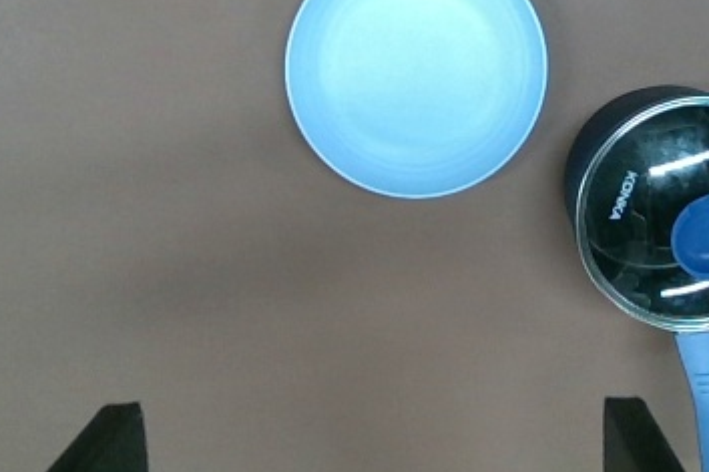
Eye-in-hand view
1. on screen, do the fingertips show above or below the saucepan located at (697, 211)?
Below
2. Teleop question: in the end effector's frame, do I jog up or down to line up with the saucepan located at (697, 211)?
Down
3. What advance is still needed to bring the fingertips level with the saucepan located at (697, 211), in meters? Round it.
Around 0.33 m
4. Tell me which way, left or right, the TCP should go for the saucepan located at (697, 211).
Right
